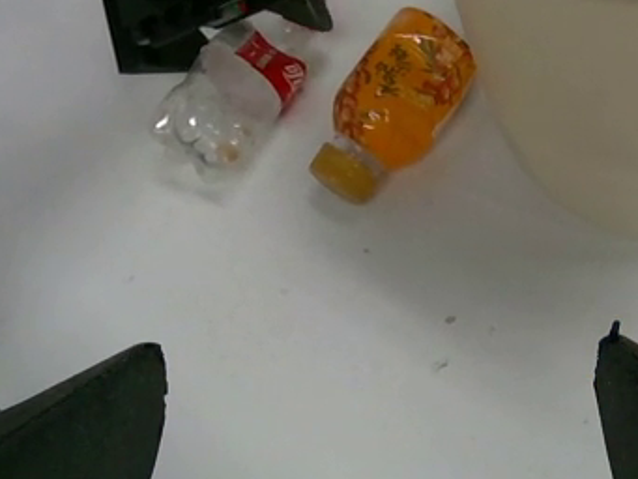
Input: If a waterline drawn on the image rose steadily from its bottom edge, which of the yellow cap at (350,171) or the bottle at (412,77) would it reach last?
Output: the bottle
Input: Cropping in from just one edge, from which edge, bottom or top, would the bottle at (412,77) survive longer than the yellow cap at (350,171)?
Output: bottom
